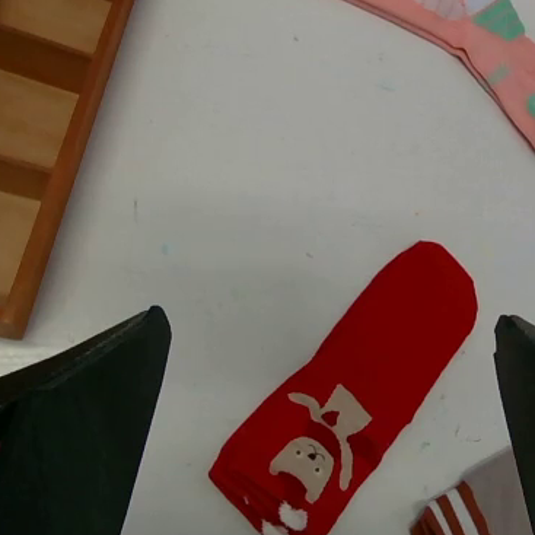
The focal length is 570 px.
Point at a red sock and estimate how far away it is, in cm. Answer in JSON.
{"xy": [290, 468], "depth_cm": 36.8}
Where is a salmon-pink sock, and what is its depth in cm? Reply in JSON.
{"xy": [457, 9], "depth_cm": 55.8}
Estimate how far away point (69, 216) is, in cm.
36.7
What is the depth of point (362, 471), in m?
0.389
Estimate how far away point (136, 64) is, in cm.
41.9
